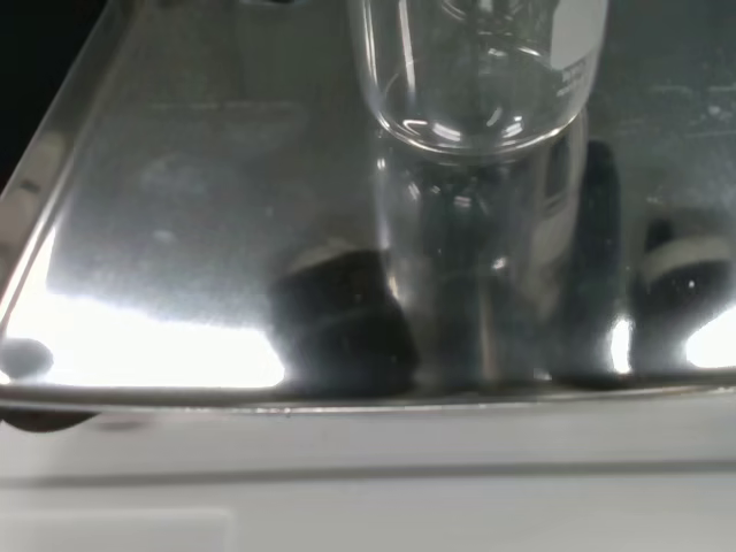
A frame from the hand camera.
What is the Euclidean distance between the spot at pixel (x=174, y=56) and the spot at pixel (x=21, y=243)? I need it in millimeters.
About 72mm
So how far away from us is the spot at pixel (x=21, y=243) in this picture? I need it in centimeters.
About 14cm
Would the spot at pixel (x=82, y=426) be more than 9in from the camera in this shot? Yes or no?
No
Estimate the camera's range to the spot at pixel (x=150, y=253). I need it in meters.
About 0.14m
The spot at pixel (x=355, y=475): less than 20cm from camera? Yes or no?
Yes
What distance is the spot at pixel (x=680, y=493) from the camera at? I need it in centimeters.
About 10cm
